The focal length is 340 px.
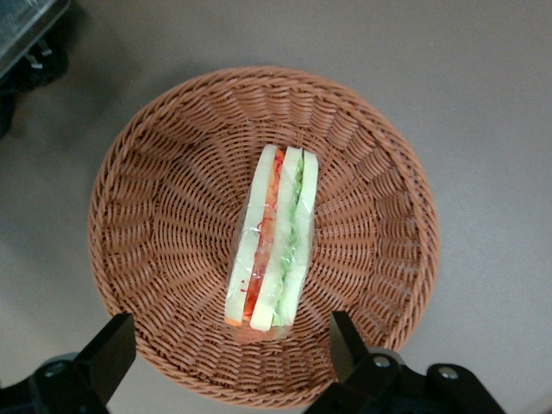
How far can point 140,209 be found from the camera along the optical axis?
0.31 meters

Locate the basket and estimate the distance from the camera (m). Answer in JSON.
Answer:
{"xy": [156, 198], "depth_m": 0.321}

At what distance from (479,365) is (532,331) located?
0.196 ft

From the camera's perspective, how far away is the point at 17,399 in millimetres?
94

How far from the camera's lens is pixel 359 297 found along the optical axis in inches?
12.68

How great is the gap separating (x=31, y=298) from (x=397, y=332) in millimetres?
380

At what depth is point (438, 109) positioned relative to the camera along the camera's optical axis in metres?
0.30

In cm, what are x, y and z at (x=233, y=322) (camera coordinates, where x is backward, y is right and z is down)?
(-20.6, -2.8, 6.8)

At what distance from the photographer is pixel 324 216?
30.6cm

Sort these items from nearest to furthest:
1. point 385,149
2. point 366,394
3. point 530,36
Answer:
point 366,394, point 385,149, point 530,36

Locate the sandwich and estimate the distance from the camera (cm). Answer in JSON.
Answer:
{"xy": [272, 237], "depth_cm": 23.4}

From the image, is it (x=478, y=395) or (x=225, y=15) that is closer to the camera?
(x=478, y=395)

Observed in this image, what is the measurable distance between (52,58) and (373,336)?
377 mm

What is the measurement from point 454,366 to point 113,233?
28.1 centimetres

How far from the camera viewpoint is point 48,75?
0.31 metres

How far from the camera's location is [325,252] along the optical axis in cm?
31.3

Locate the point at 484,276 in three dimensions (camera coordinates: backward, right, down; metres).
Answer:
(-0.321, 0.199, 0.063)

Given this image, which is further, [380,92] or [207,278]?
[207,278]

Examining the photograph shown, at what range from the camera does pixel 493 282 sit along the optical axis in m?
0.32
